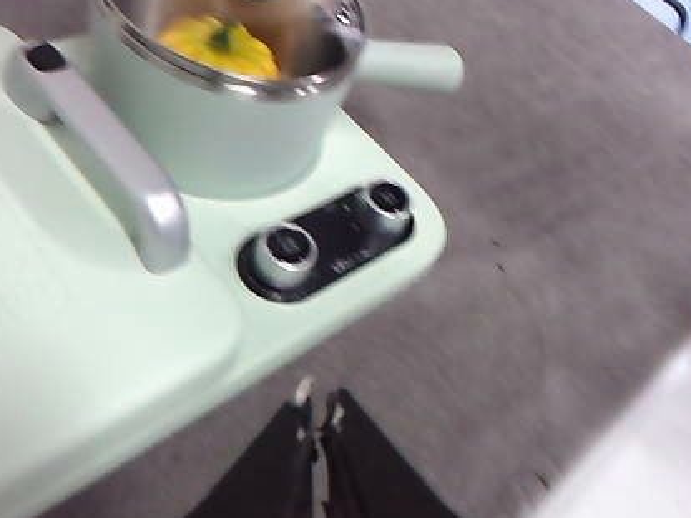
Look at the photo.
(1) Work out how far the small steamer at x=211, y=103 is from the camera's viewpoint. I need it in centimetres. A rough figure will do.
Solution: 39
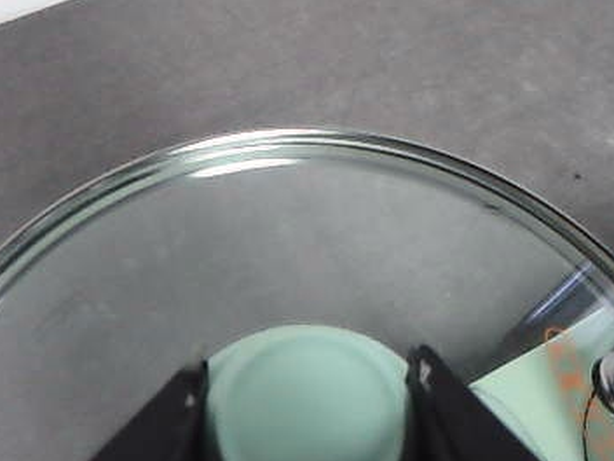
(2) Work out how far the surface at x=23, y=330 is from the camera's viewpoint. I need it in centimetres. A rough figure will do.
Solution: 15
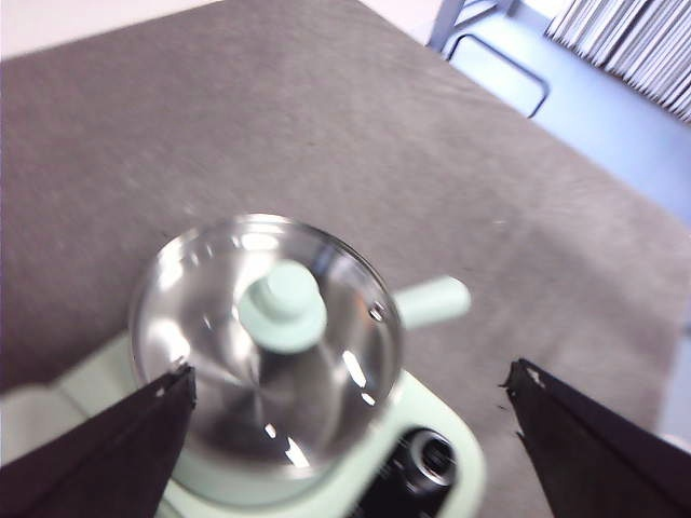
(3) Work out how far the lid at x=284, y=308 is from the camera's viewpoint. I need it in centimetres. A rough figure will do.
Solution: 25
